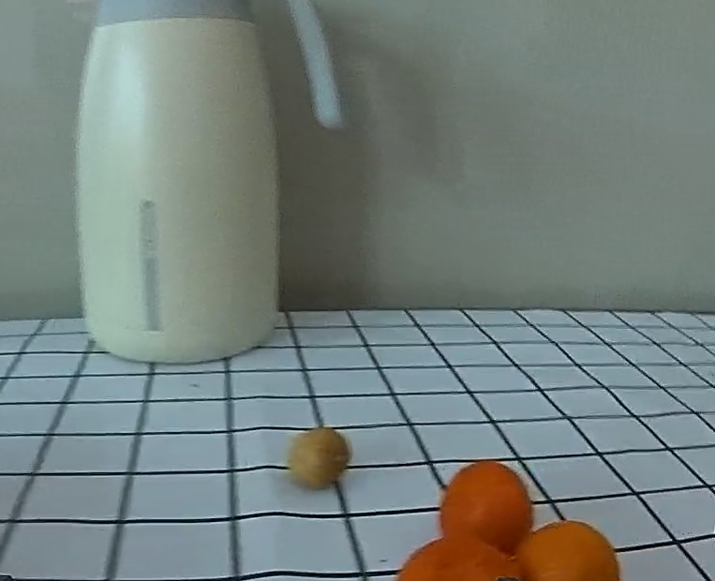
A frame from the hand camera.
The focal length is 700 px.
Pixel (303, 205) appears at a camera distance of 55.1 cm.
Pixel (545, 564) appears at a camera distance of 20.3 cm.
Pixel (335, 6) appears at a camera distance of 52.1 cm.
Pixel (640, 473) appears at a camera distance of 32.4 cm.
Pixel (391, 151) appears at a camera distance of 55.4 cm.
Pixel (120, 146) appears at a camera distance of 39.0 cm.
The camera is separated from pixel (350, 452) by 30.0 cm.
